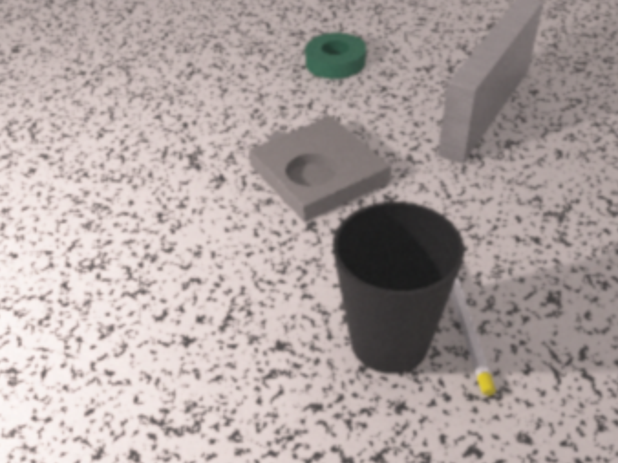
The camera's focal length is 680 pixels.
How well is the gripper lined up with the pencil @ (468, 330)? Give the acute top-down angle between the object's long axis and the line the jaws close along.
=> 85°.
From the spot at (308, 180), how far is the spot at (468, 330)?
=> 21.2 cm.
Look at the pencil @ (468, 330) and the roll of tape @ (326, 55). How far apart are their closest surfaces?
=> 27.6 cm.
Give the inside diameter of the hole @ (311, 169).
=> 4.7 cm.
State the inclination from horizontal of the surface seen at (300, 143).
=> 0°.
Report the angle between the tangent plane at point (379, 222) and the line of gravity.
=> 7°.
